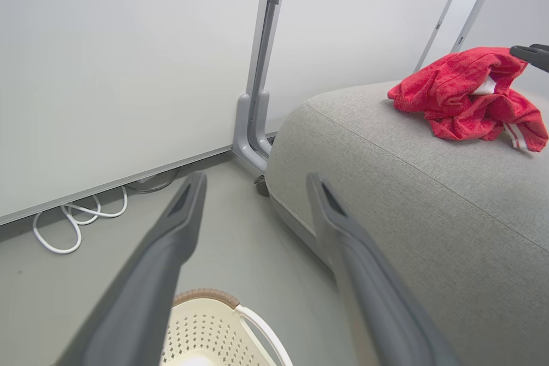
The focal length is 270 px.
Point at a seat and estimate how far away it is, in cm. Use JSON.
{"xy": [485, 214], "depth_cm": 31.6}
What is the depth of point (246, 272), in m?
0.567
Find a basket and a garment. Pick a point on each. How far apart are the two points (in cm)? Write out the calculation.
Basket: at (211, 339), depth ≈ 40.5 cm
Garment: at (471, 112), depth ≈ 38.8 cm
Offset across the image ≈ 52.2 cm
Depth offset = 40.5 - 38.8 = 1.7 cm
Total distance = √(offset across the image² + depth offset²) = √(52.2² + 1.7²) = 52.2 cm
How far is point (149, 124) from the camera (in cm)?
59.3
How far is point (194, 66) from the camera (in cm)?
58.9
